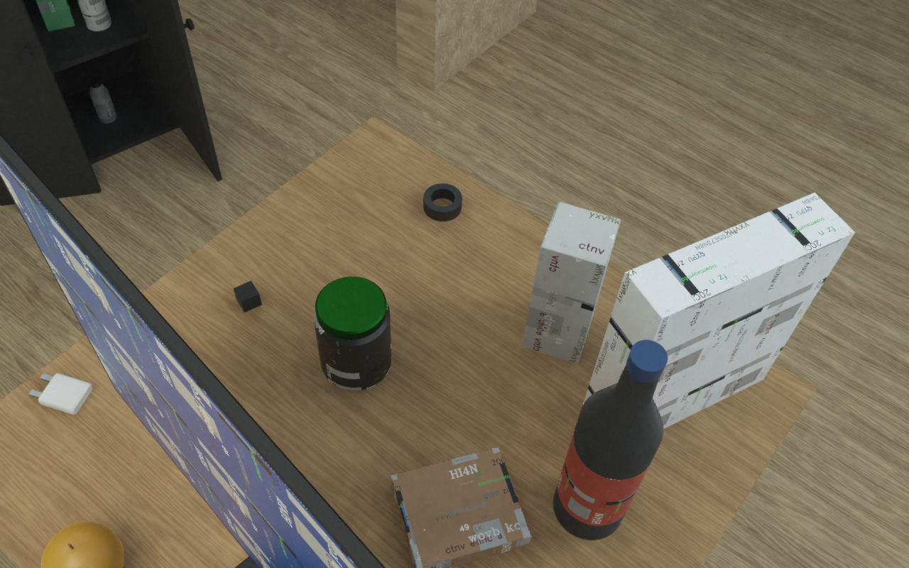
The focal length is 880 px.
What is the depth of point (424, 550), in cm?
87.7
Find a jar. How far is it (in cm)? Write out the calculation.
Pixel: (353, 333)
Edge pixels: (317, 337), (389, 329)
Size in pixels = √((389 - 317)² + (337 - 329)²) = 72 px
Physical size ≈ 7.8 cm
Depth = focal length · physical size / size in pixels = 880 · 7.8 / 72 = 95.3 cm
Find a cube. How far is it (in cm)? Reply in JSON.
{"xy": [247, 296], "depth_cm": 105.7}
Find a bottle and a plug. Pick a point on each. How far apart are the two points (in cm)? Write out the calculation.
Bottle: pixel (611, 447), depth ≈ 76.3 cm
Plug: pixel (63, 392), depth ≈ 98.1 cm
Difference across the image ≈ 57.4 cm
Depth difference = 98.1 - 76.3 = 21.8 cm
Distance = √(difference across the image² + depth difference²) = √(57.4² + 21.8²) = 61.4 cm
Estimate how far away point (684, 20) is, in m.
2.92
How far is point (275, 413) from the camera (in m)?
0.99
